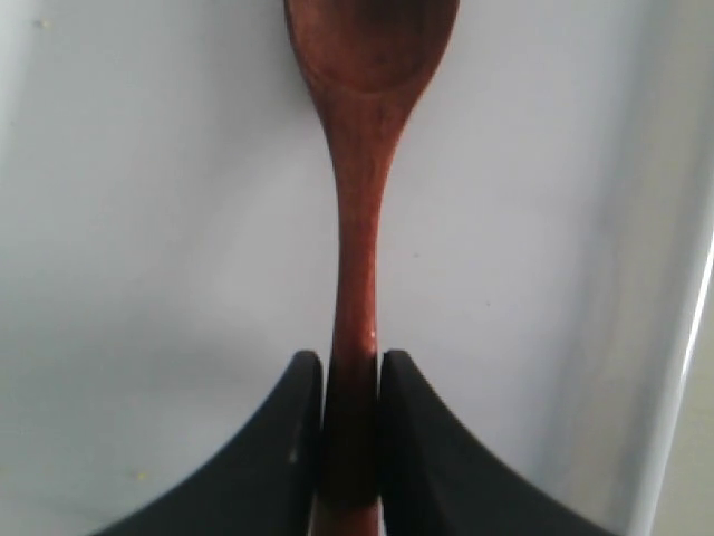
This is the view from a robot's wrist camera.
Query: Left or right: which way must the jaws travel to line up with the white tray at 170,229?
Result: Left.
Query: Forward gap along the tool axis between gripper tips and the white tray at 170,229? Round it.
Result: 3 cm more.
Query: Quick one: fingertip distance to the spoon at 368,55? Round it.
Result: 7 cm, roughly.
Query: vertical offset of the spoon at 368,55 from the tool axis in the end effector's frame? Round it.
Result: Go 7 cm up.
